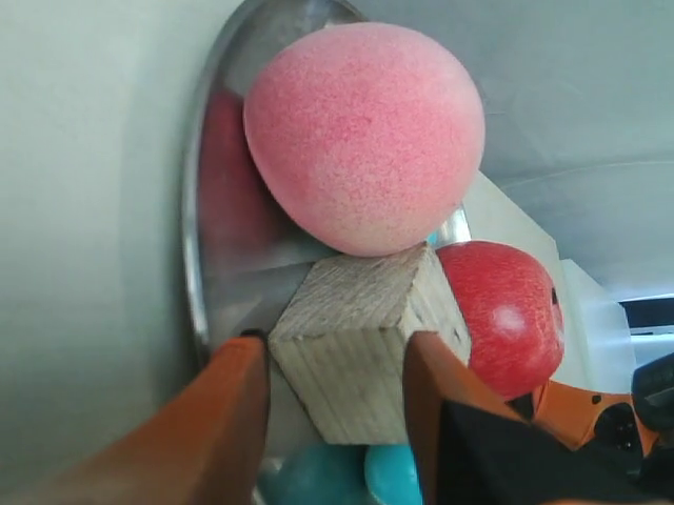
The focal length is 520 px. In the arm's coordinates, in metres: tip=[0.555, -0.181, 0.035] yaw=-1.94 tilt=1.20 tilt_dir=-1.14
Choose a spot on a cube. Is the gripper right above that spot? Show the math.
Cube: pixel (364, 338)
Where the gripper would land: (178, 378)
Gap right in the image ≈ 0.029 m
Gap up in the image ≈ 0.011 m
Image right, in the arm's axes = (cos(yaw), sin(yaw)) = (cos(-1.94), sin(-1.94)) = (-0.361, -0.933)
Image up, in the arm's axes = (-sin(yaw), cos(yaw)) = (0.933, -0.361)
Move = gap right × image right + gap up × image up = 0.029 × (-0.361, -0.933) + 0.011 × (0.933, -0.361) = (0.000, -0.031) m
Goal = tip + move = (0.555, -0.181) + (0.000, -0.031) = (0.555, -0.212) m
Distance to move = √(0.000² + (-0.031)²) = 0.031 m
Lined up (within 0.02 m)? 0.031 ≥ 0.02, so no
